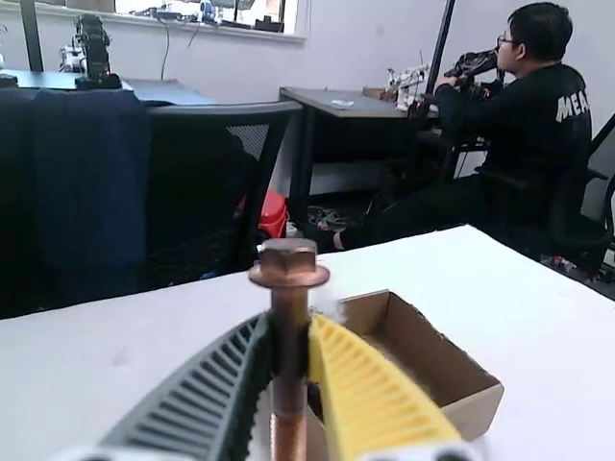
The camera is separated from the copper bolt at x=288, y=384 by 118 mm.
Between the surface at x=474, y=246 and the surface at x=559, y=185, the lens is nearest to the surface at x=474, y=246.
In camera coordinates, the surface at x=309, y=146 has a depth of 2197 mm.
Of the surface at x=3, y=136 and the surface at x=356, y=54, the one farther from the camera is the surface at x=356, y=54.
Of the surface at x=359, y=287 and the surface at x=444, y=179, the one nearer the lens is the surface at x=359, y=287.
A string stretched from the copper bolt at x=288, y=384 to the surface at x=359, y=287 would measure 404 mm.
